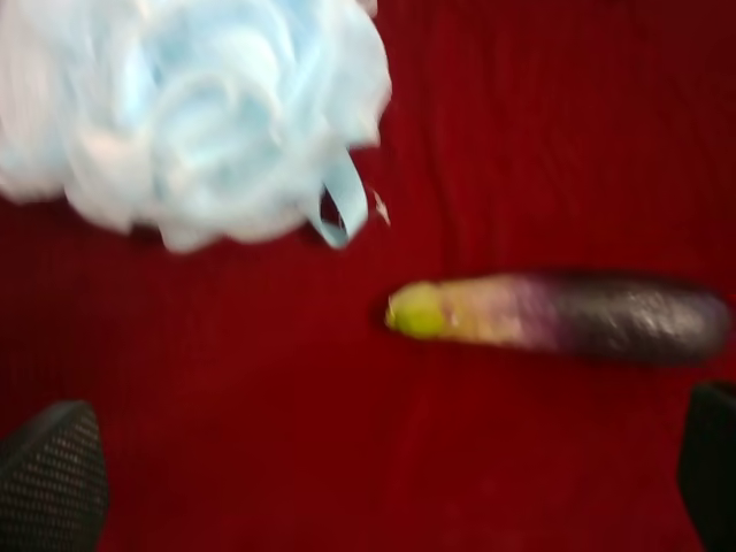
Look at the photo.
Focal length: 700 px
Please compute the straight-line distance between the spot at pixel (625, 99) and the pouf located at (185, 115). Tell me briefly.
Straight line: 214 mm.

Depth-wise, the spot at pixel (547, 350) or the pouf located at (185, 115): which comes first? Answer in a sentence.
The pouf located at (185, 115) is closer.

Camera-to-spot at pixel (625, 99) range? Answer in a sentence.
The spot at pixel (625, 99) sits about 343 mm away.

